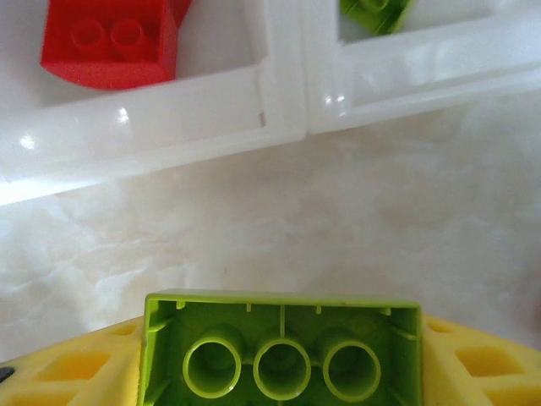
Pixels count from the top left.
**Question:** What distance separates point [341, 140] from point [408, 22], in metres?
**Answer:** Around 0.070 metres, point to point.

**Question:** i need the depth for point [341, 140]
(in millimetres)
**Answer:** That's 150 millimetres.

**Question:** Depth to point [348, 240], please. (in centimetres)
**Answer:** The depth is 14.2 centimetres.

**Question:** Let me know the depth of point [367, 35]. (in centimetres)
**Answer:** Point [367, 35] sits about 15.4 centimetres away.

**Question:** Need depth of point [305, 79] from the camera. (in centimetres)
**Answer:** Its depth is about 10.4 centimetres.

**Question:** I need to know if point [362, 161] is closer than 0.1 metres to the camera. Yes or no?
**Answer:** No

